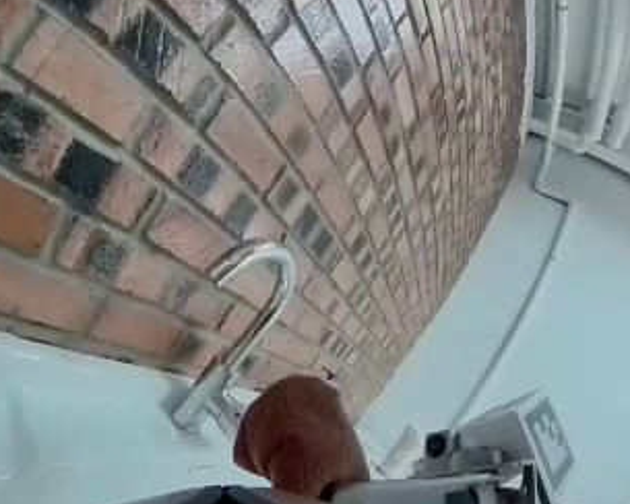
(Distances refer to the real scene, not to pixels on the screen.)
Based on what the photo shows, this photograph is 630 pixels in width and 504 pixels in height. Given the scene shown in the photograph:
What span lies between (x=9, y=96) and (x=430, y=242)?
3.441 feet

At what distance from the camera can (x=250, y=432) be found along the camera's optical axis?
0.152m

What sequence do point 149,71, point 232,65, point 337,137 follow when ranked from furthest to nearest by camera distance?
point 337,137 → point 232,65 → point 149,71

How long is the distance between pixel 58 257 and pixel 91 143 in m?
0.105

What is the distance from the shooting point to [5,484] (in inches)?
4.36

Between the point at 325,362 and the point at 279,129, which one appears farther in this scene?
the point at 325,362

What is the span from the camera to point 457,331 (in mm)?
1524

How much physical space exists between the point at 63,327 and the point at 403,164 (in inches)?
25.96

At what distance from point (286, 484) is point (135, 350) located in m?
0.286

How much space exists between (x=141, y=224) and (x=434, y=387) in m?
1.514

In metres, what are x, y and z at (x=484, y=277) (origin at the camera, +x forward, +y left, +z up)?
(1.615, -0.869, -0.096)

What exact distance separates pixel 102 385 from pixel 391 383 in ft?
4.684

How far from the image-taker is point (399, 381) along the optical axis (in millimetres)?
1457

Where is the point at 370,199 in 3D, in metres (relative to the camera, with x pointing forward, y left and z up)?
(0.622, -0.104, 0.099)

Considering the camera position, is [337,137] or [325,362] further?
[325,362]

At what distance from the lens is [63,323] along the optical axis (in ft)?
0.777

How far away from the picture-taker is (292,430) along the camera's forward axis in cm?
13.9

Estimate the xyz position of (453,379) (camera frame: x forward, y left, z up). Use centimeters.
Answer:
(142.4, -68.7, -56.3)

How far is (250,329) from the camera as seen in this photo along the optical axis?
37.2 centimetres

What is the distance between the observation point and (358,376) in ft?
3.537

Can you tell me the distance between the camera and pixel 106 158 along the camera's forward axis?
0.236 m

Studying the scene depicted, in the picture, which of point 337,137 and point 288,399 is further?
point 337,137

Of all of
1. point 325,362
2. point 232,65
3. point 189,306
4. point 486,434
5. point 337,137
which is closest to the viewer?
point 486,434
